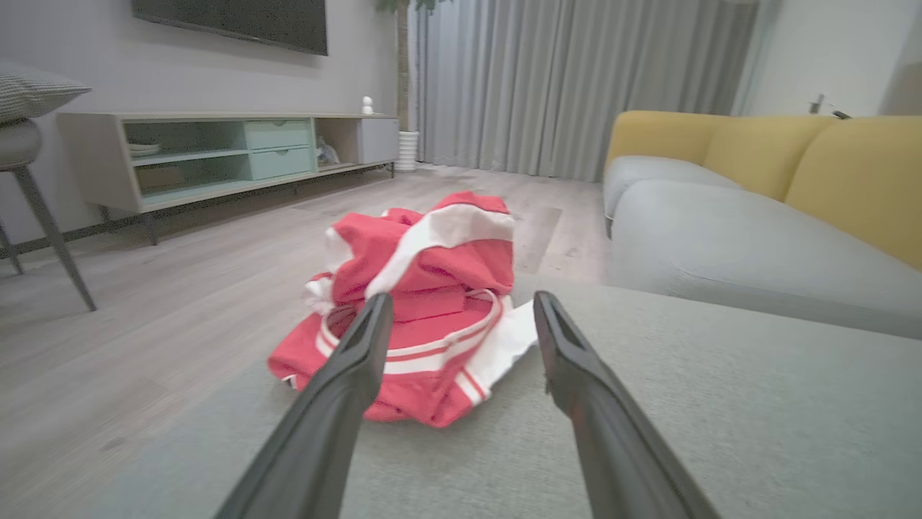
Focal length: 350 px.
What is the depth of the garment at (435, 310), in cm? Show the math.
Physical size: about 16.8 cm
Edge pixels: (327, 261), (524, 351)
Size in the image = sqrt((524 - 327)^2 + (351 - 261)^2) = 217 px
Distance = focal length * physical size / size in the image = 350 * 16.8 / 217 = 27.1 cm
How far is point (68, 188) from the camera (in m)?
1.35
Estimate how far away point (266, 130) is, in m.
1.76
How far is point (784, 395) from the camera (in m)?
0.26
